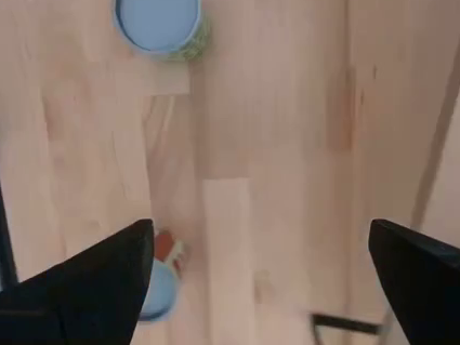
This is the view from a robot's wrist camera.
Input: In the direction the fingers point, how far is the grey-blue lid @ (156, 5) ahead of the jaws (centimetres)?
Output: The fingertips would draw level with the grey-blue lid @ (156, 5) after a forward move of 18.2 cm.
Input: Tell me the sideways distance I'd have to cover to line up with the grey-blue lid @ (156, 5). Measure in centimetres.
Output: The lateral move that lines the hand up with the grey-blue lid @ (156, 5) is 6.7 cm left.
